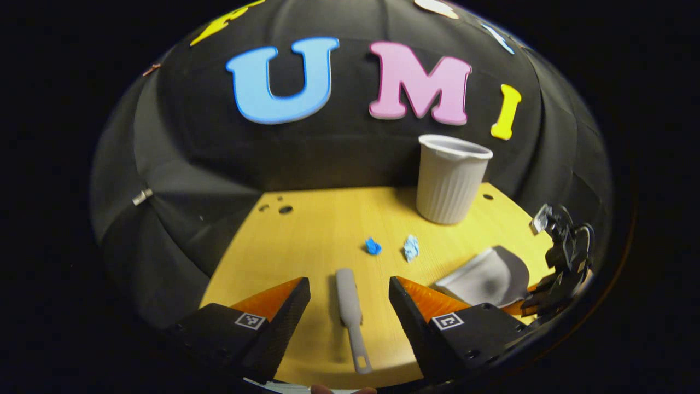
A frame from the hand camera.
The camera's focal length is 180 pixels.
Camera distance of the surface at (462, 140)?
It's roughly 480 mm from the lens.
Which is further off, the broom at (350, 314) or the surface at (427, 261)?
The surface at (427, 261) is further away.
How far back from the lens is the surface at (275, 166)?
Somewhere near 515 mm.
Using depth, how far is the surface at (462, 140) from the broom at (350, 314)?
About 644 mm.
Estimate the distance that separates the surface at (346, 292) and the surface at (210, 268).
Straight line: 429 mm.
